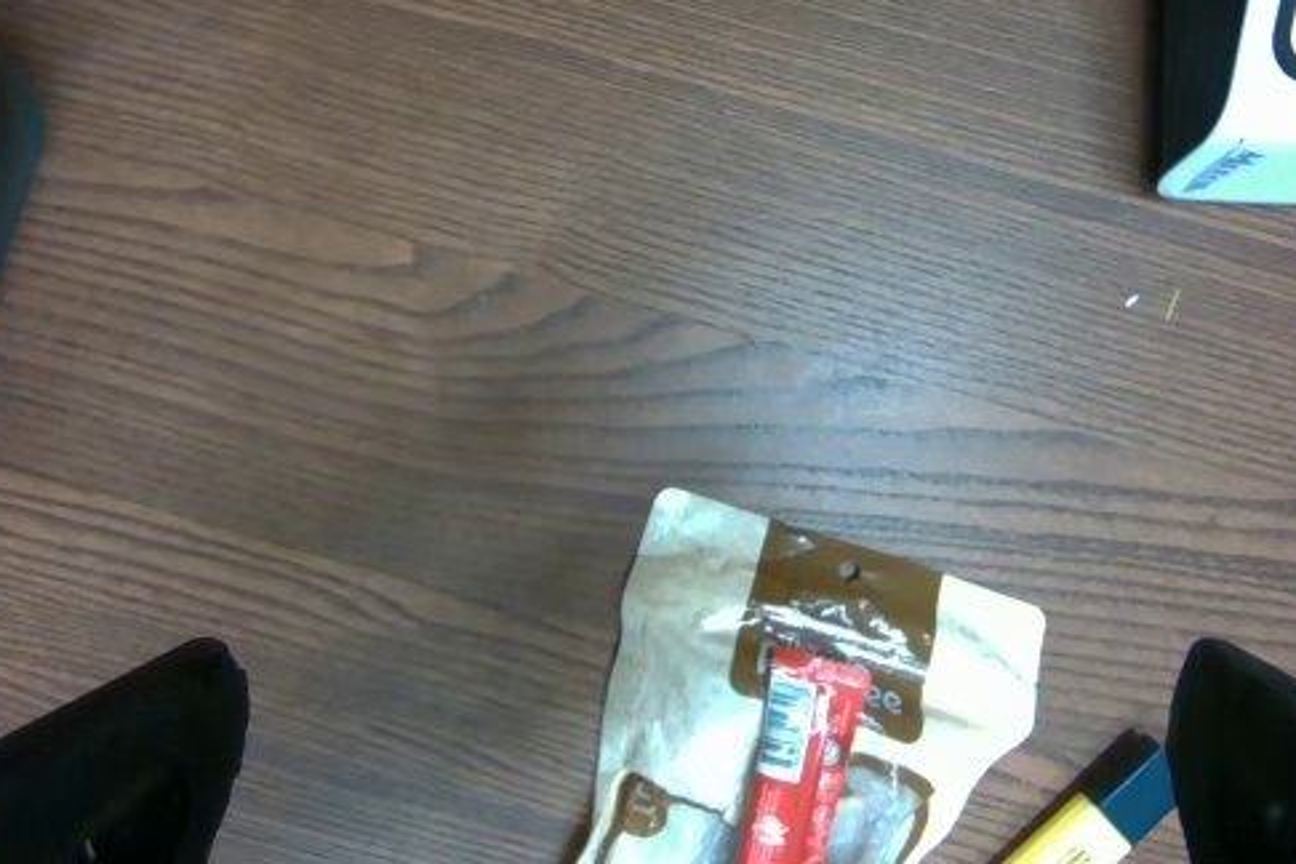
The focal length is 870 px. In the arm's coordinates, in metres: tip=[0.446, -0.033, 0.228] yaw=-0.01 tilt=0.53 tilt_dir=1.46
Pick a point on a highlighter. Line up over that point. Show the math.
Highlighter: pixel (1102, 822)
Spot straight below the gripper: (657, 519)
Error right in the image ≈ 0.162 m
Error up in the image ≈ -0.108 m
Image right, in the arm's axes = (cos(yaw), sin(yaw)) = (cos(-0.01), sin(-0.01)) = (1.000, -0.010)
Image up, in the arm's axes = (-sin(yaw), cos(yaw)) = (0.010, 1.000)
Move = error right × image right + error up × image up = 0.162 × (1.000, -0.010) + (-0.108) × (0.010, 1.000) = (0.161, -0.110) m
Goal = tip + move = (0.446, -0.033) + (0.161, -0.110) = (0.607, -0.143) m
Length of the move = √(0.161² + (-0.110)²) = 0.195 m
Lined up before the move (within 0.02 m)? 0.195 ≥ 0.02, so no
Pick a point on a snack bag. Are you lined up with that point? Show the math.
Snack bag: pixel (748, 585)
Spot straight below the gripper: (657, 519)
Error right in the image ≈ 0.033 m
Error up in the image ≈ -0.023 m
Image right, in the arm's axes = (cos(yaw), sin(yaw)) = (cos(-0.01), sin(-0.01)) = (1.000, -0.010)
Image up, in the arm's axes = (-sin(yaw), cos(yaw)) = (0.010, 1.000)
Move = error right × image right + error up × image up = 0.033 × (1.000, -0.010) + (-0.023) × (0.010, 1.000) = (0.033, -0.023) m
Goal = tip + move = (0.446, -0.033) + (0.033, -0.023) = (0.479, -0.056) m
Length of the move = √(0.033² + (-0.023)²) = 0.040 m
Lined up (within 0.02 m)? 0.040 ≥ 0.02, so no
